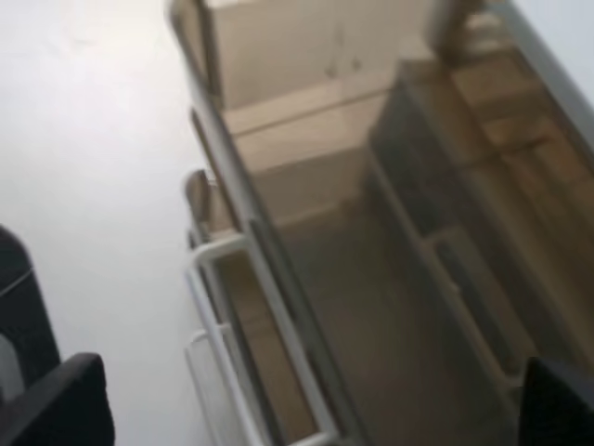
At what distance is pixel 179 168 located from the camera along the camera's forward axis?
17.98 inches

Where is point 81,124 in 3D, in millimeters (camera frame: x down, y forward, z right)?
(-83, 460, -174)

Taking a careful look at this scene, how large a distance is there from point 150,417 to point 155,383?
0.90 inches

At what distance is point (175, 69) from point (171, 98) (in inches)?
1.22

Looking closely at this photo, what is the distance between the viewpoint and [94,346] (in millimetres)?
392

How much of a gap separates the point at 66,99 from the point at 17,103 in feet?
0.12

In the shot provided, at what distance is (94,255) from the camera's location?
422mm

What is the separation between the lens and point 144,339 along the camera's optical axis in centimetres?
40.2

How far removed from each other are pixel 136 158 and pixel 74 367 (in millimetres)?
367

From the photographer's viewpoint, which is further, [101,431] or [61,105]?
[61,105]

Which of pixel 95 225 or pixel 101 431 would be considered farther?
pixel 95 225

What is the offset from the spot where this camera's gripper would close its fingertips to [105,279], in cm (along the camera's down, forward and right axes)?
(0.8, 29.6, -14.5)

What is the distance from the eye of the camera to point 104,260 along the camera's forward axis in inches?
16.60

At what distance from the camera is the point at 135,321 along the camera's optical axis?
0.41 metres

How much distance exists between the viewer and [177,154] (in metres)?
0.46

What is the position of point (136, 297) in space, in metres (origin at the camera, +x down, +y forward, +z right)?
(0.052, 0.414, -0.117)

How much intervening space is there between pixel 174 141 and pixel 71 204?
95 mm

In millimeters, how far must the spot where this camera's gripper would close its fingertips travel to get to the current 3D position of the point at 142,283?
323

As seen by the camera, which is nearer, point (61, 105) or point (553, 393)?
point (553, 393)

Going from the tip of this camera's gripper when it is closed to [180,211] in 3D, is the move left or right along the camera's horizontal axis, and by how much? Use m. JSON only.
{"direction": "left", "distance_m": 0.096}

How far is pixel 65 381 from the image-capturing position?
10.3 cm

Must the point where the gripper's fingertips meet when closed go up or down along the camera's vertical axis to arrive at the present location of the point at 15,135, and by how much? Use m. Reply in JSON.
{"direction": "up", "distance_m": 0.103}

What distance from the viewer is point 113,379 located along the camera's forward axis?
0.38 meters

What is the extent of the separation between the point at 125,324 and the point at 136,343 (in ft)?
0.05

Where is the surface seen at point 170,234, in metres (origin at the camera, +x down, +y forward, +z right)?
(0.006, 0.438, -0.098)
